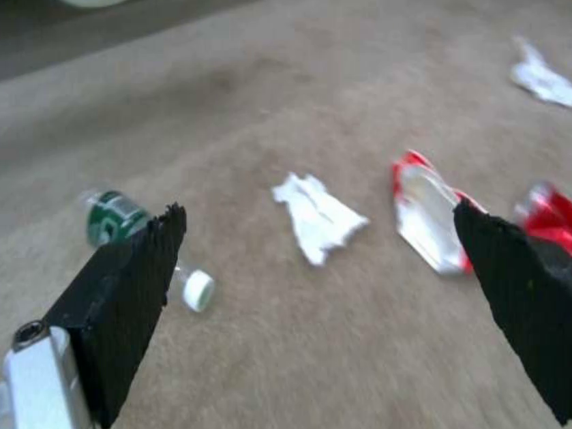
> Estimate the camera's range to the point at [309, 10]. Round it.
Looks like 72 cm.
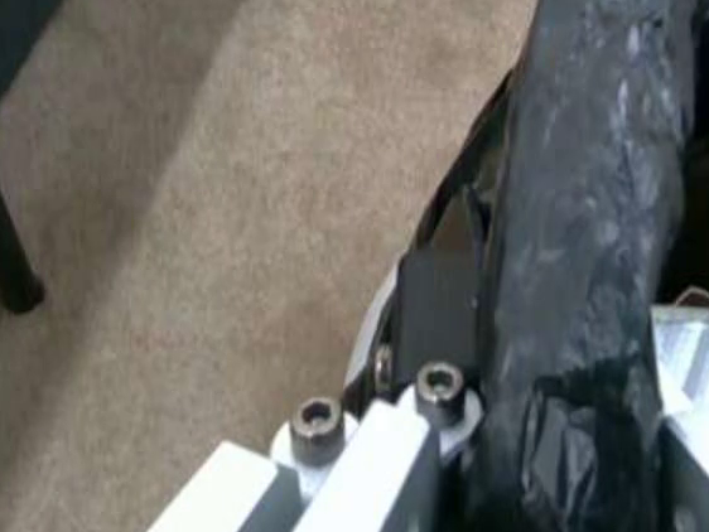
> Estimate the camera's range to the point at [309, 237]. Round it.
Looks like 63 cm.
